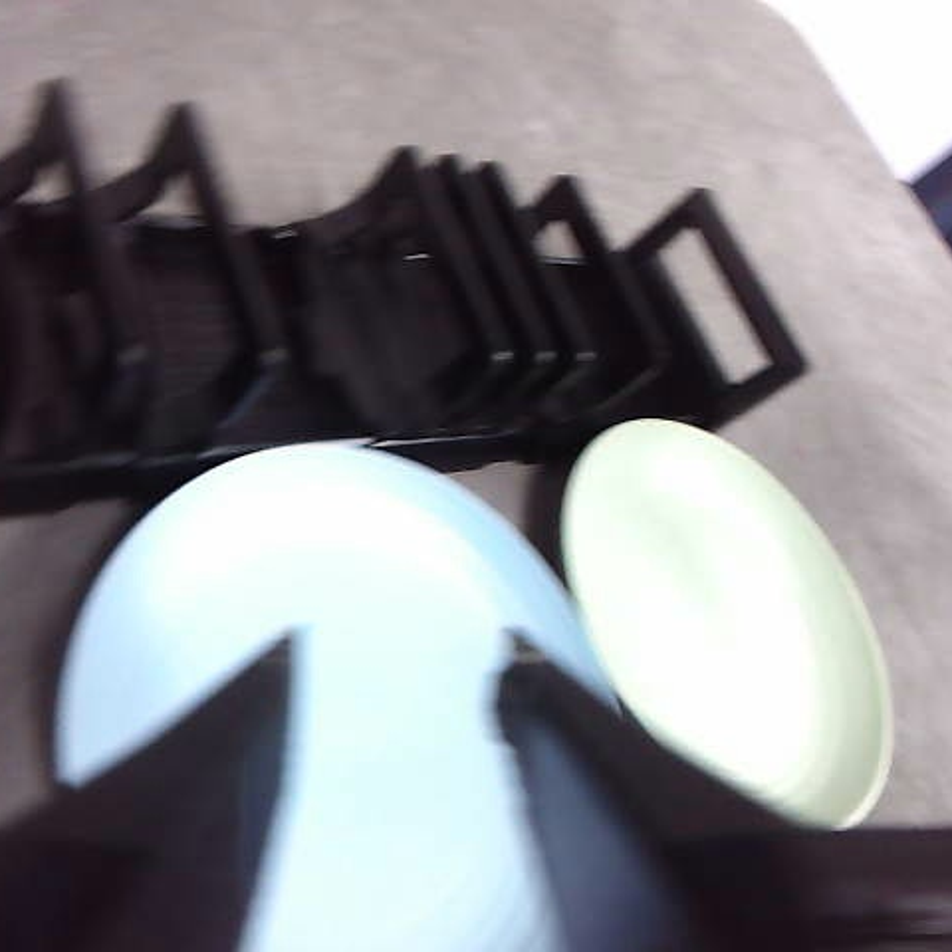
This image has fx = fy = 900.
- Teleop check — nudging the hand 0.1 metres forward, would it still be short of the blue plate near [328, 655]?
- yes
- Tell me whether the blue plate near [328, 655] sits left of the fingers.
- yes
